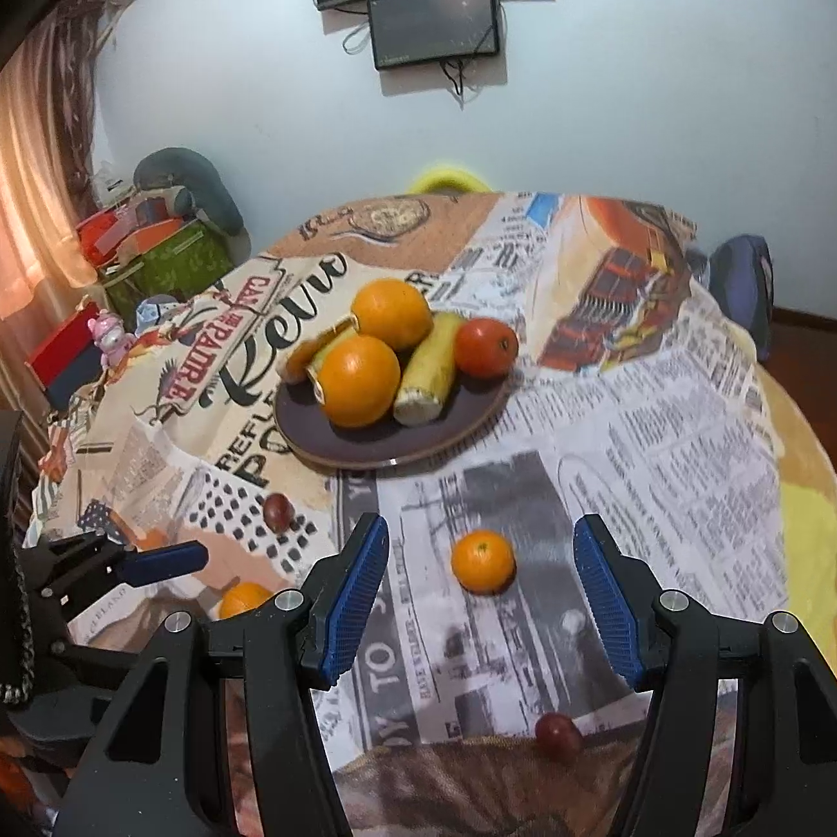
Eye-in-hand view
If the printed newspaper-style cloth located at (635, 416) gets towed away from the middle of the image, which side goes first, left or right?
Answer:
right
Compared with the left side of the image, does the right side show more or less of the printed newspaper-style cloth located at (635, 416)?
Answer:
more
